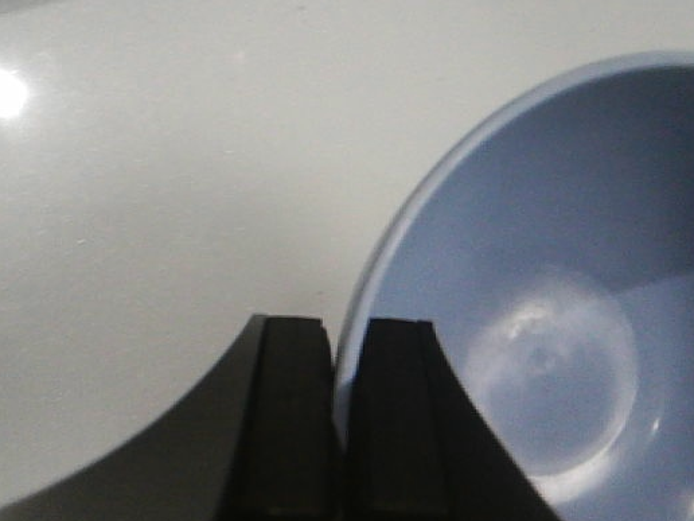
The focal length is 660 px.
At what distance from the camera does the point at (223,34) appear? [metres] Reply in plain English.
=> The distance between the lens and the point at (223,34) is 0.326 metres.
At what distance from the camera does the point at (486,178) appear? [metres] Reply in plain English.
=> The distance between the lens and the point at (486,178) is 0.139 metres.
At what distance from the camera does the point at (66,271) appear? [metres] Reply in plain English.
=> The distance between the lens and the point at (66,271) is 0.290 metres.
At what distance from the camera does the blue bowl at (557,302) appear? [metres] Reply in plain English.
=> The distance between the lens and the blue bowl at (557,302) is 0.164 metres.
